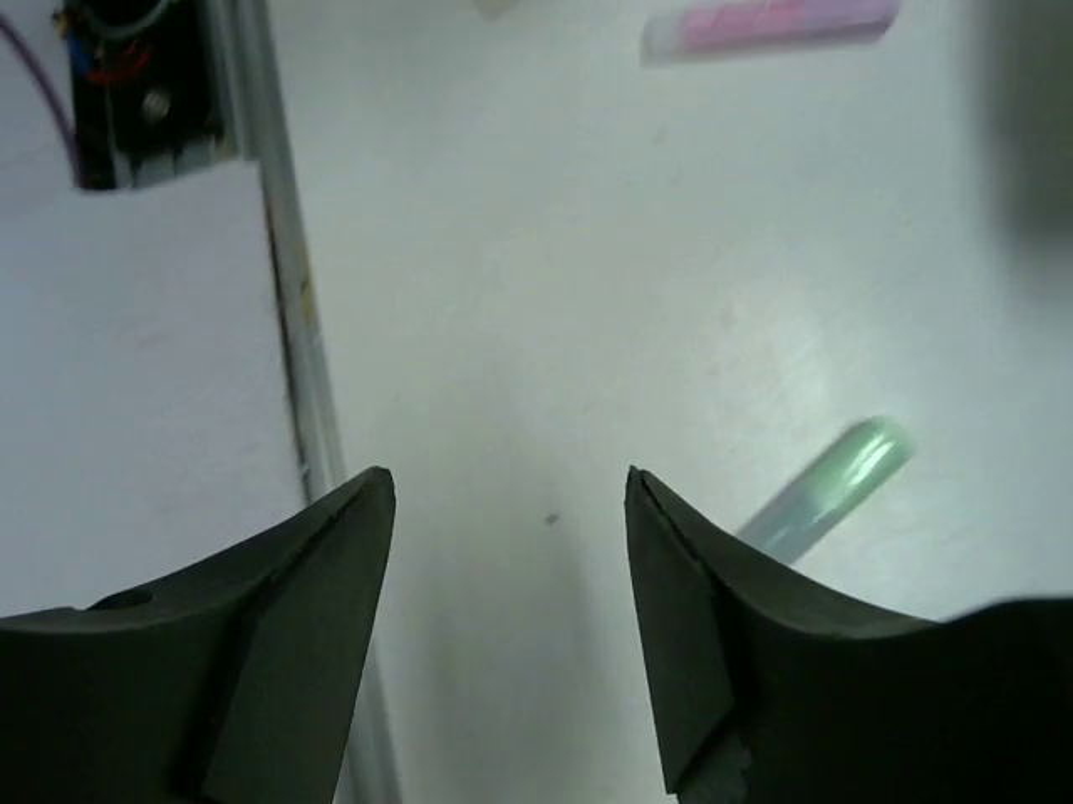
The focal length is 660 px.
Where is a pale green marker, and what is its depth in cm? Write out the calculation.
Pixel: (869, 453)
Endpoints: (808, 469), (849, 513)
Size in the image = sqrt((849 - 808)^2 + (513 - 469)^2) = 60 px
True size: about 2.5 cm
Depth = focal length * true size / size in the image = 660 * 2.5 / 60 = 27.5 cm
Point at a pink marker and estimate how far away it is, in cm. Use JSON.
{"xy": [706, 29], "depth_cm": 32.6}
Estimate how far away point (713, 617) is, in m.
0.08
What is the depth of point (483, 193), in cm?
35.3
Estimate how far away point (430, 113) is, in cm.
36.7
